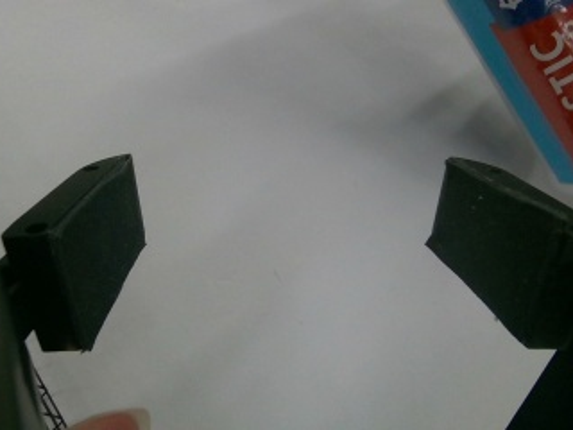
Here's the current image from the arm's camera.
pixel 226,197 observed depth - 8.5 in
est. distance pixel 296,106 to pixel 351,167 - 2.3 in
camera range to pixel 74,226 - 2.8 in
